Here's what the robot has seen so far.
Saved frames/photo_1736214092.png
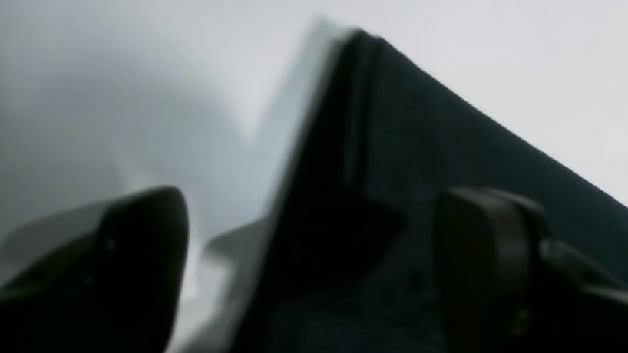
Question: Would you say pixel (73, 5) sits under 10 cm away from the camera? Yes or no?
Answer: No

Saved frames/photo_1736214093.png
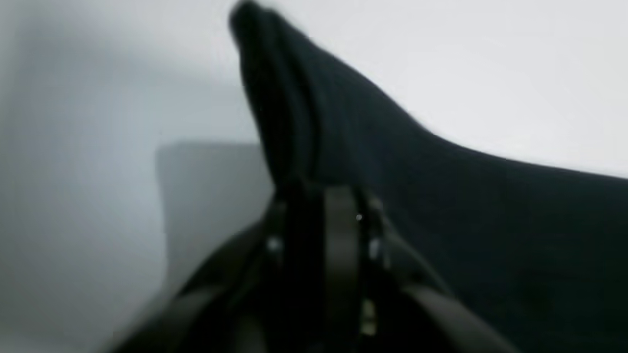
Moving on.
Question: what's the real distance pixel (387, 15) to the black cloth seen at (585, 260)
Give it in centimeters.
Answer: Approx. 16.6 cm

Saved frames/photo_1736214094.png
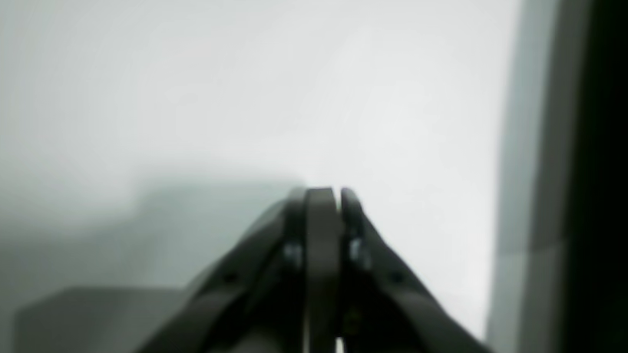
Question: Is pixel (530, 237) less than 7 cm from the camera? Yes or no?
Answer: No

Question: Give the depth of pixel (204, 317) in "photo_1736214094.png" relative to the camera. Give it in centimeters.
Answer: Approx. 7.1 cm

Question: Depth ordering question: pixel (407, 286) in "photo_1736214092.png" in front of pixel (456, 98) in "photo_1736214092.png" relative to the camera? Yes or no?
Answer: Yes

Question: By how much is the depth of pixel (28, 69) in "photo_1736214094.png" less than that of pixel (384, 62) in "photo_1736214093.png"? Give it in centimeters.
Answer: 11.6 cm

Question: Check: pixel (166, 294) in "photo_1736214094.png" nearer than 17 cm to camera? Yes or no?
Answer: Yes

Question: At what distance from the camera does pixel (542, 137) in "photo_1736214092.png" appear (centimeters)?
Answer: Approx. 21.0 cm

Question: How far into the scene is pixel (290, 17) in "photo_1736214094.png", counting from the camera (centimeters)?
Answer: Approx. 12.8 cm

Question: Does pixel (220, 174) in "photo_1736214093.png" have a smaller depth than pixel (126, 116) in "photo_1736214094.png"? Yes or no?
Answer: No

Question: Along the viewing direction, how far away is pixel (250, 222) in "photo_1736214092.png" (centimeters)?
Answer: Approx. 15.3 cm

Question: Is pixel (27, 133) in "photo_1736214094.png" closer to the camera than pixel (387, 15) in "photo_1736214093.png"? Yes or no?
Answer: Yes

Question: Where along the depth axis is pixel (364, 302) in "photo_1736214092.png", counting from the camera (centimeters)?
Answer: Approx. 15.3 cm

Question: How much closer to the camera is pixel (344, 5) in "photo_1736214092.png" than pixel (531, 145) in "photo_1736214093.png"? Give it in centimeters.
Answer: 6.0 cm

